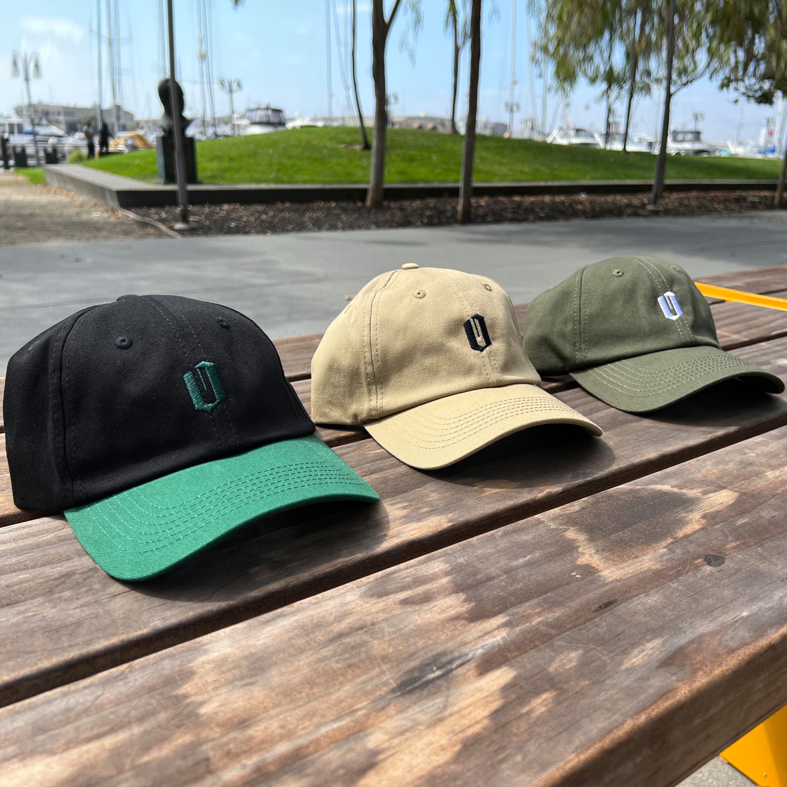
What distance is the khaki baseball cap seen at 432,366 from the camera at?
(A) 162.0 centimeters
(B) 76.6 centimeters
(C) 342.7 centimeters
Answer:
(B) 76.6 centimeters
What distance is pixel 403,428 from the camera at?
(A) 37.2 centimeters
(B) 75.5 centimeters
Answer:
(B) 75.5 centimeters
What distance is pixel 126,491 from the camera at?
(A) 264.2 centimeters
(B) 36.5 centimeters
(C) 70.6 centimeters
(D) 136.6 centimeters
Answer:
(C) 70.6 centimeters
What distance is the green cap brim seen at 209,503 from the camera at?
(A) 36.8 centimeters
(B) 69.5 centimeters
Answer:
(B) 69.5 centimeters
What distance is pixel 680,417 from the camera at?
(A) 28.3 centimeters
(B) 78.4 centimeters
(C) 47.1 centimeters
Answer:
(B) 78.4 centimeters
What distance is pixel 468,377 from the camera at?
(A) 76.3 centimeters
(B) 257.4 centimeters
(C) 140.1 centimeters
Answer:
(A) 76.3 centimeters
